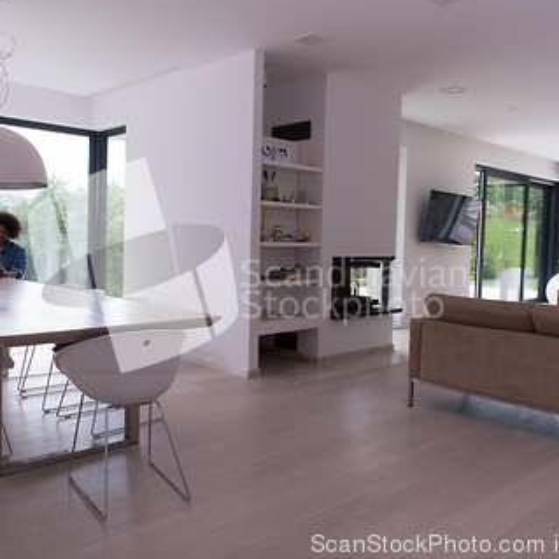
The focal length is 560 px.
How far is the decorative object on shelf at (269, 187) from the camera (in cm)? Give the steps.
Endpoints: (270, 171), (270, 201)
Physical size ≈ 26.9 cm
Size in the image = 201 - 171 = 30 px
Depth = focal length × physical size / size in the image = 560 × 26.9 / 30 = 502.1 cm
